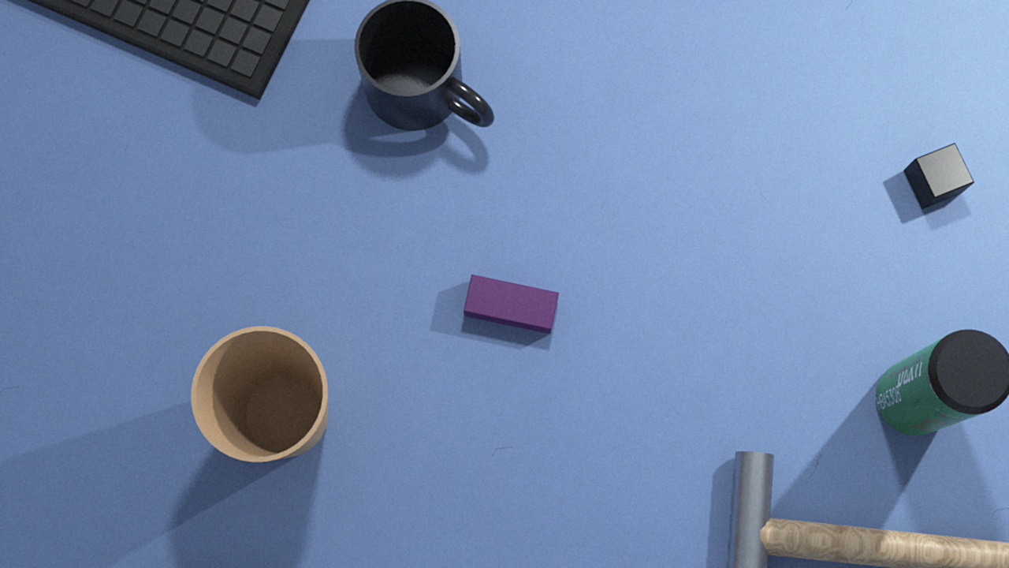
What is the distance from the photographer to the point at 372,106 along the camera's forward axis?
1047mm

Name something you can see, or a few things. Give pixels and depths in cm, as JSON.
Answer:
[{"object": "can", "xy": [944, 383], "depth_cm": 88.8}]

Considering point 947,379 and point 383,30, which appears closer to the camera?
point 947,379

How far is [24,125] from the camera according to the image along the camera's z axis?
1.058m

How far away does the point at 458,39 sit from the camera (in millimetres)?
993

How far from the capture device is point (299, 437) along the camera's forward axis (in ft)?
3.309

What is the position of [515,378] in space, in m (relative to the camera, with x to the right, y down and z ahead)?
(0.008, 0.067, 1.022)

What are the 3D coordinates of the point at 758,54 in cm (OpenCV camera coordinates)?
(18.8, -17.0, 107.3)

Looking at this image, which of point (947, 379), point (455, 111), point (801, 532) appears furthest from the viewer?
point (455, 111)

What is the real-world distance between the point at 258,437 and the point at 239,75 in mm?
263

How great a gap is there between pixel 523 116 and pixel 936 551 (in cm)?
42.0

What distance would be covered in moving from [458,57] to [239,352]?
24.9 centimetres

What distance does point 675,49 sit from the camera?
3.521 feet

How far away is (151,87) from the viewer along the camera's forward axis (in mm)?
1065

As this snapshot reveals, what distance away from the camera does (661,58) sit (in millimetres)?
1072

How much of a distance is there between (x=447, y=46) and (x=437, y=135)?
0.064 meters

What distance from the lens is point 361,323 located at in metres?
1.029

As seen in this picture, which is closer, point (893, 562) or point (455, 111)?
point (893, 562)
